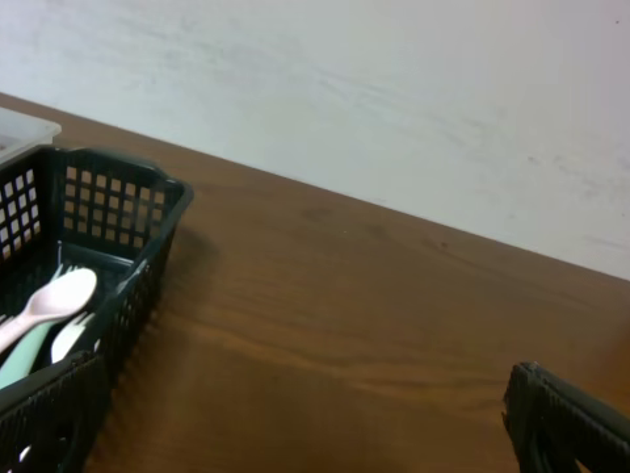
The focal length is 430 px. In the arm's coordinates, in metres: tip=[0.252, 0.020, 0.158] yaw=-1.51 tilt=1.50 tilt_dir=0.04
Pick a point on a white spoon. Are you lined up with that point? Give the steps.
White spoon: at (63, 296)
Where the gripper would land if lowered vertically: below the picture
Offset right in the picture ≈ -0.139 m
Offset up in the picture ≈ 0.168 m
Picture right, in the arm's axes = (cos(yaw), sin(yaw)) = (cos(-1.51), sin(-1.51)) = (0.061, -0.998)
Picture up, in the arm's axes = (-sin(yaw), cos(yaw)) = (0.998, 0.061)
Move = offset right · picture right + offset up · picture up = -0.139 · (0.061, -0.998) + 0.168 · (0.998, 0.061) = (0.159, 0.149) m
Goal = tip + move = (0.252, 0.020) + (0.159, 0.149) = (0.411, 0.169) m
Length of the move = √(0.159² + 0.149²) = 0.218 m
Lined up (within 0.02 m)? 0.218 ≥ 0.02, so no
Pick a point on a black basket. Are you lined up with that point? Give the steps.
Black basket: at (80, 208)
Where the gripper would land if lowered vertically: below the picture
Offset right in the picture ≈ -0.162 m
Offset up in the picture ≈ 0.246 m
Picture right, in the arm's axes = (cos(yaw), sin(yaw)) = (cos(-1.51), sin(-1.51)) = (0.061, -0.998)
Picture up, in the arm's axes = (-sin(yaw), cos(yaw)) = (0.998, 0.061)
Move = offset right · picture right + offset up · picture up = -0.162 · (0.061, -0.998) + 0.246 · (0.998, 0.061) = (0.236, 0.177) m
Goal = tip + move = (0.252, 0.020) + (0.236, 0.177) = (0.488, 0.197) m
Length of the move = √(0.236² + 0.177²) = 0.295 m
Lined up (within 0.02 m)? 0.295 ≥ 0.02, so no
